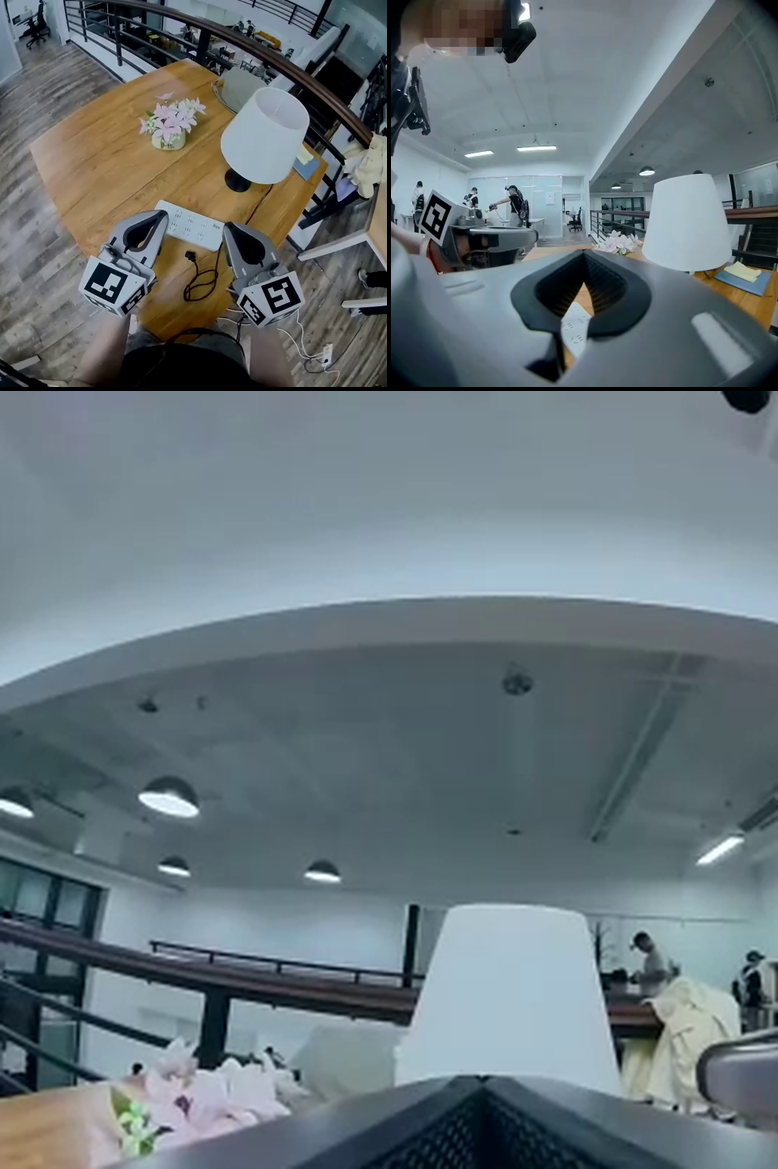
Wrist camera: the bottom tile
Q1. Using depth, how far is the point at [727, 870] from the point at [262, 605] in m?
A1. 6.04 metres.

Q2. The point at [529, 491] vs the point at [580, 1017]: how much deeper into the scene is the first in m?
A2. 1.27 metres.

Q3. does the point at [727, 870] exceed 3 metres in distance from the camera
Answer yes or no.
A3. Yes.

Q4. Which is nearer to the camera, would you say: the point at [481, 679] or the point at [208, 1099]?
A4. The point at [208, 1099].

Q5. the depth at the point at [262, 605] in m?
A5. 1.58 metres.

Q6. Quick one: depth of the point at [529, 662] in m?
A6. 3.00 metres.

Q7. How much distance lies between the point at [208, 1099] and the point at [580, 1017], point to point in m?
A7. 0.32 metres.

